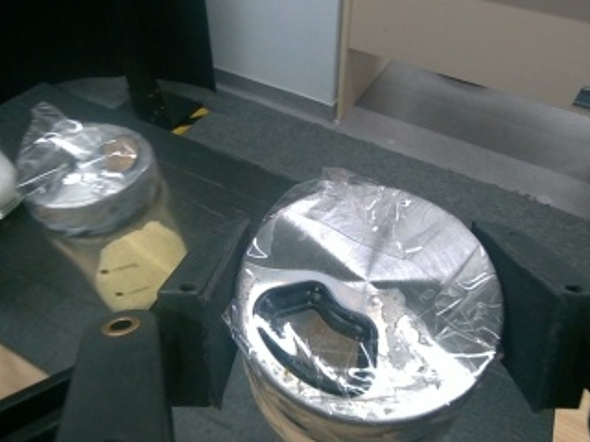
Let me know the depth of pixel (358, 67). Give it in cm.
183.0 centimeters
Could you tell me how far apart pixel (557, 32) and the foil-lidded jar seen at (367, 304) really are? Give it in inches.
54.3 inches
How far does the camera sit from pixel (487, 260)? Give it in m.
0.082 meters
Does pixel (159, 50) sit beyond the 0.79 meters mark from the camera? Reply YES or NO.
YES
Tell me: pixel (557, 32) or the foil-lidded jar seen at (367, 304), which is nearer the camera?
The foil-lidded jar seen at (367, 304)
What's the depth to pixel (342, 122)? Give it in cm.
189.6 centimeters
